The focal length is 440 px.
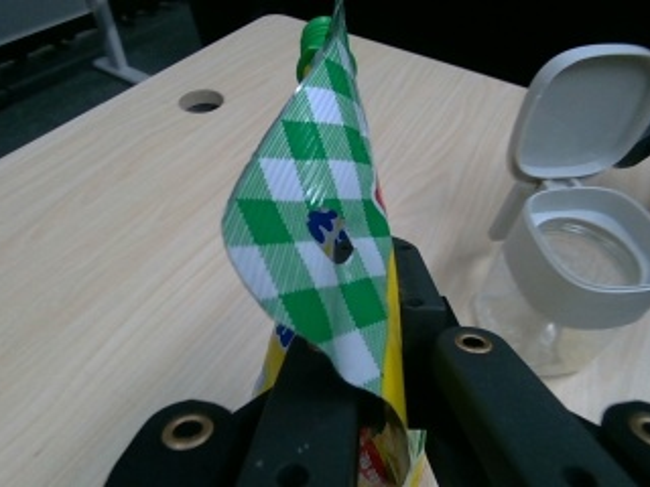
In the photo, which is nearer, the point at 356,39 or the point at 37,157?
the point at 37,157

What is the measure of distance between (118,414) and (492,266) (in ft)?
0.82

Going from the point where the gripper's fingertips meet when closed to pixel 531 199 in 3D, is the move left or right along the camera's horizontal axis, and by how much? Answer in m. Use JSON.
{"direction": "right", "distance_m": 0.106}

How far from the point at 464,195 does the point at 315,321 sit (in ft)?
1.23

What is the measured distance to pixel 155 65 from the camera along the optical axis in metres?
1.90

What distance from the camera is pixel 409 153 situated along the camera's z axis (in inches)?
17.51

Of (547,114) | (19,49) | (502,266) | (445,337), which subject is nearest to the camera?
(445,337)

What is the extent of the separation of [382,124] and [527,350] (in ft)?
0.95

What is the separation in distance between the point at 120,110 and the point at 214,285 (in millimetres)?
267

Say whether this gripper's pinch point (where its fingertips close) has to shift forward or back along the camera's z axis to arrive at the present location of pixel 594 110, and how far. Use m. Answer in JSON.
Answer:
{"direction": "forward", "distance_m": 0.129}

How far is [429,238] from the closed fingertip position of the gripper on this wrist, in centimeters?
26.7

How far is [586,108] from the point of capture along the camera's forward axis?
24.0 centimetres

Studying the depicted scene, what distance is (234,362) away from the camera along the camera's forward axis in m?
0.29

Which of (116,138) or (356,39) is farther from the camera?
(356,39)

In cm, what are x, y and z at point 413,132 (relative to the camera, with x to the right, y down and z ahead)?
(9.4, -11.8, 46.8)

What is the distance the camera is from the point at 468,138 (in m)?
0.47

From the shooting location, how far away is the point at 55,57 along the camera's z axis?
192.9 centimetres

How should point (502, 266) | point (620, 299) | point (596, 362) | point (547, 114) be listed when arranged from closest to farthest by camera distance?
point (620, 299)
point (547, 114)
point (502, 266)
point (596, 362)

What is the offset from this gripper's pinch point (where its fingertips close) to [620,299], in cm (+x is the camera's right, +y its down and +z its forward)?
(13.5, 2.0, 10.1)

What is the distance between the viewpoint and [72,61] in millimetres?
1912

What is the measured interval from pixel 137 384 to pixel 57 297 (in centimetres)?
9.8

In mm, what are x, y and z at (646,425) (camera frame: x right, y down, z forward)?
(42, 24, 56)

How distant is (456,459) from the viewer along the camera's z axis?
0.226ft

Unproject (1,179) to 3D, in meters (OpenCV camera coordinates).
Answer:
(-0.292, -0.058, 0.401)

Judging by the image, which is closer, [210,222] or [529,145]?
[529,145]

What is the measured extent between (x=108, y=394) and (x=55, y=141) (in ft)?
0.95

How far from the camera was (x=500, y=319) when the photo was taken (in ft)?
0.93
